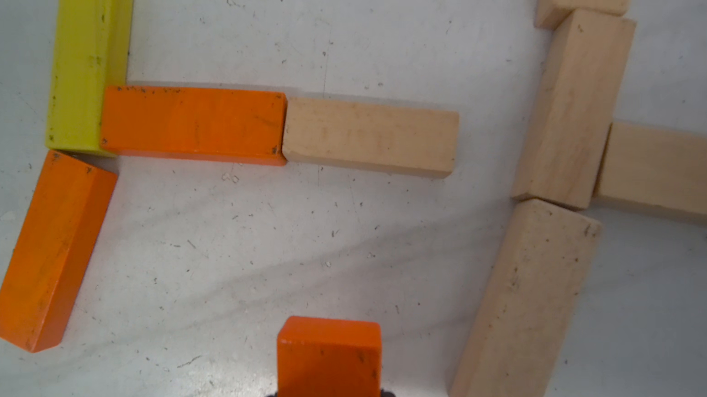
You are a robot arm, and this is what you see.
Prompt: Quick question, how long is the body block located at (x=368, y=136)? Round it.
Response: 0.08 m

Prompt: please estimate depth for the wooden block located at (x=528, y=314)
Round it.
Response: 0.12 m

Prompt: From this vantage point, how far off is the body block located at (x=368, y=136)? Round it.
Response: 0.14 m

